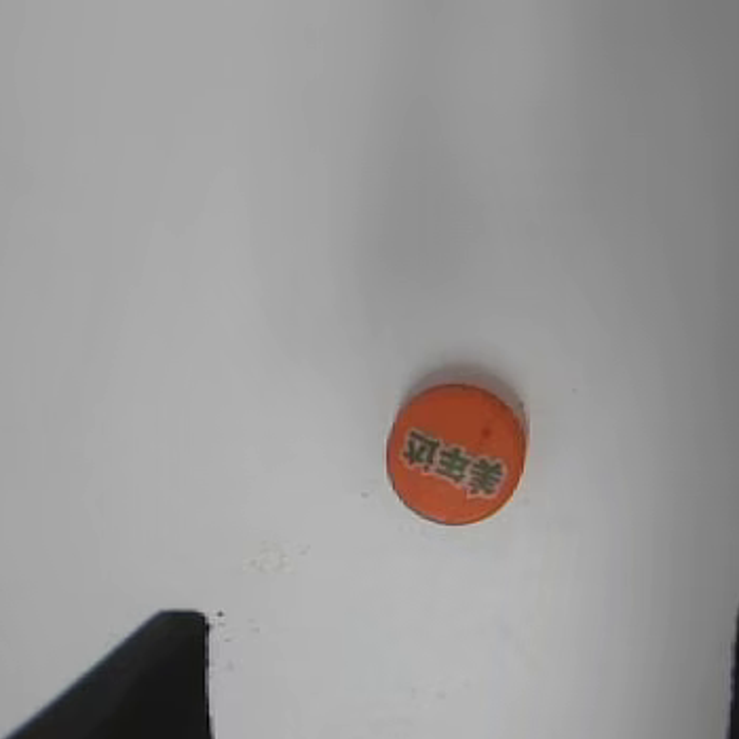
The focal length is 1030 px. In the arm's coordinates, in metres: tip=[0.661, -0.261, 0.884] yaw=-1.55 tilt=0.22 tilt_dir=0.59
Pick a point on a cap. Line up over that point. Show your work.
Cap: pixel (461, 448)
Spot straight below the gripper: (519, 482)
Error right in the picture ≈ -0.012 m
Error up in the picture ≈ 0.007 m
Picture right, in the arm's axes = (cos(yaw), sin(yaw)) = (cos(-1.55), sin(-1.55)) = (0.021, -1.000)
Picture up, in the arm's axes = (-sin(yaw), cos(yaw)) = (1.000, 0.021)
Move = error right × picture right + error up × picture up = -0.012 × (0.021, -1.000) + 0.007 × (1.000, 0.021) = (0.007, 0.012) m
Target = tip + move = (0.661, -0.261) + (0.007, 0.012) = (0.668, -0.249) m
Distance to move = √(0.007² + 0.012²) = 0.014 m
Already lined up (within 0.02 m)? 0.014 < 0.02, so yes
